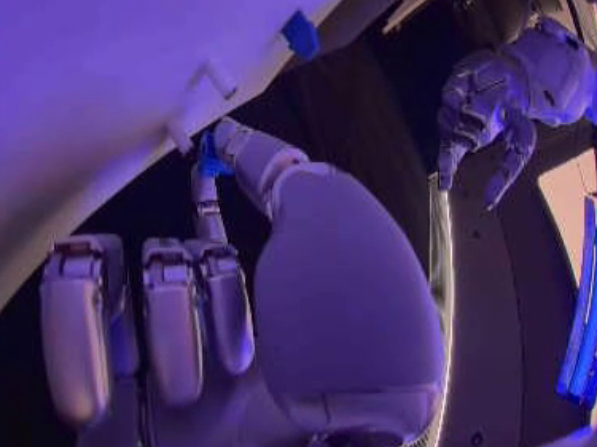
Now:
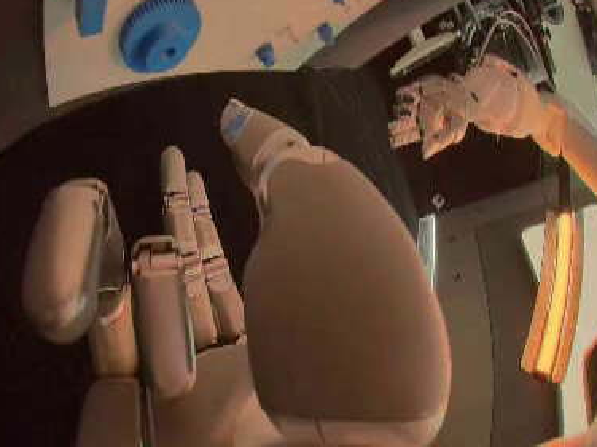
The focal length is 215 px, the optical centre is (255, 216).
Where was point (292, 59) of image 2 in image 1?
[250, 87]
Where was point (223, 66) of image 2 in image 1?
[105, 192]
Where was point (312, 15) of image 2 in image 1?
[261, 10]
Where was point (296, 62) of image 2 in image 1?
[261, 84]
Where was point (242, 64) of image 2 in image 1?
[146, 159]
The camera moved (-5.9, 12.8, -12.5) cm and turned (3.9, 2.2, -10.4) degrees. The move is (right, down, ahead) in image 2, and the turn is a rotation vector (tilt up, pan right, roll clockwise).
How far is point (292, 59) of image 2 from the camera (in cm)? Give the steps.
Match in image 1: (250, 87)
Lens distortion: too large to triangulate
Depth ≈ 33.5 cm
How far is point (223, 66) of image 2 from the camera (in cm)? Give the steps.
Match in image 1: (105, 192)
Lens distortion: too large to triangulate
Depth ≈ 24.2 cm
